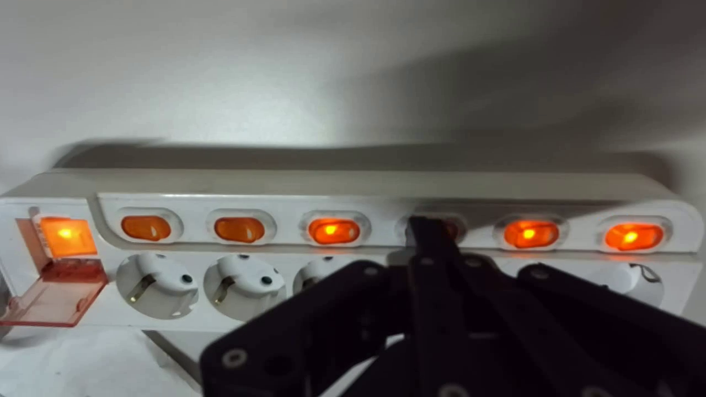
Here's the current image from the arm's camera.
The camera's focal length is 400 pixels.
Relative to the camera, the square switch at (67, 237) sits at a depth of 18.7 cm.
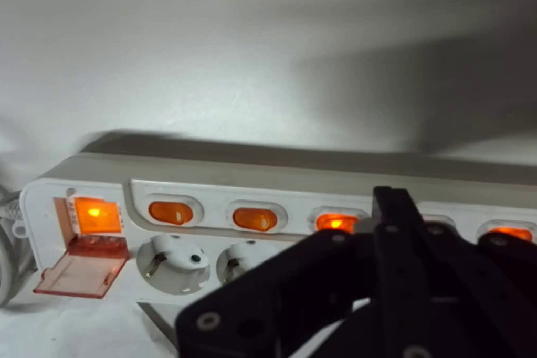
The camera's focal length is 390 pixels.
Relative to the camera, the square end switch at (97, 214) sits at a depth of 19.7 cm.
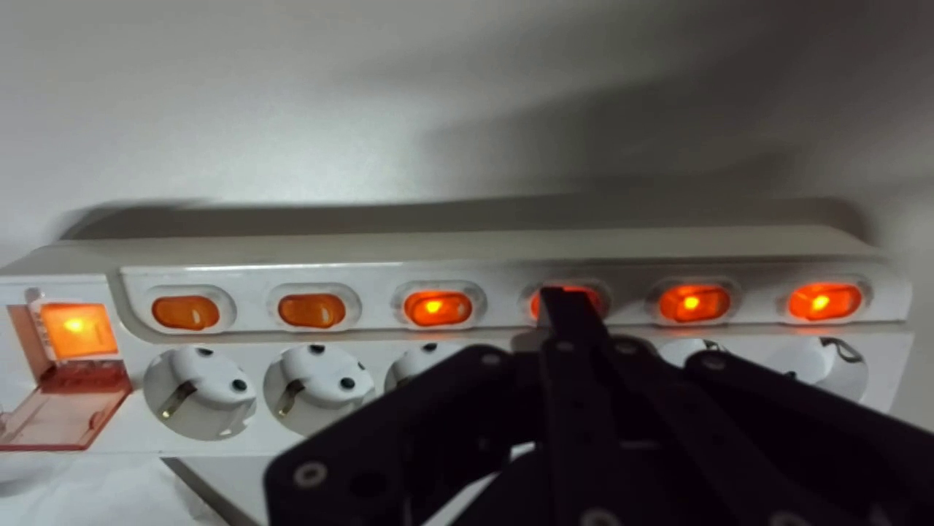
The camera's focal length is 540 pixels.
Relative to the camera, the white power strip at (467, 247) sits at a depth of 18.3 cm.
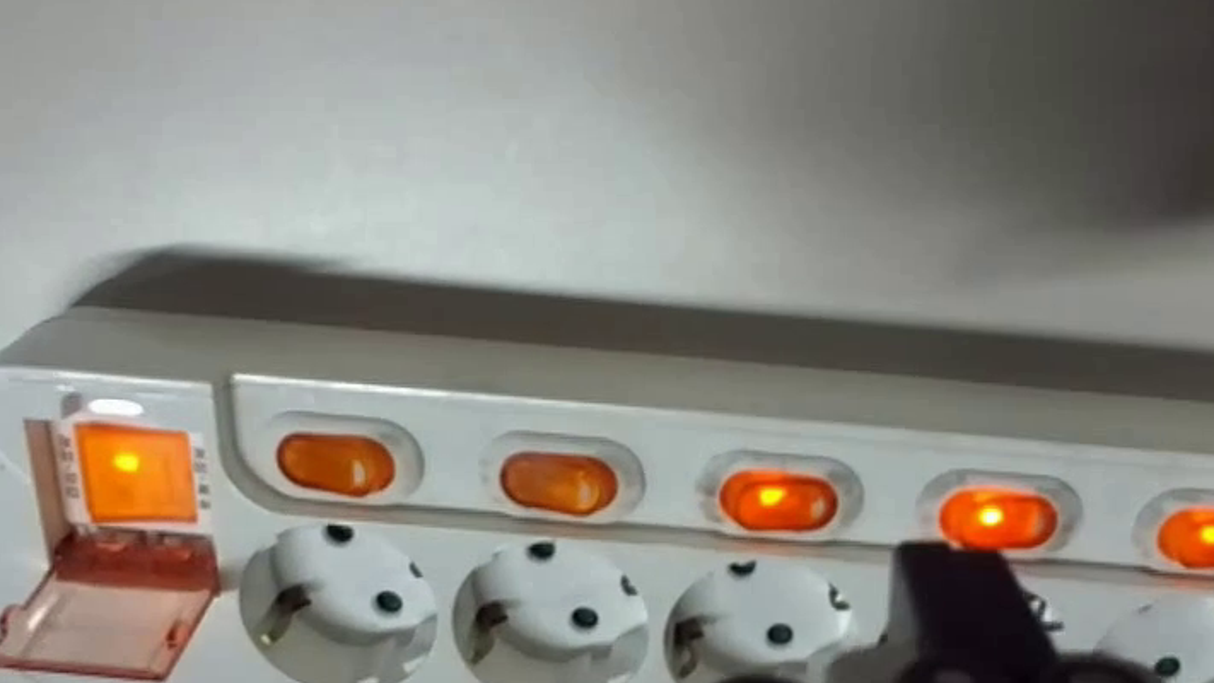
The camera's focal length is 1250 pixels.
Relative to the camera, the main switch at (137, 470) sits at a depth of 24.0 cm.
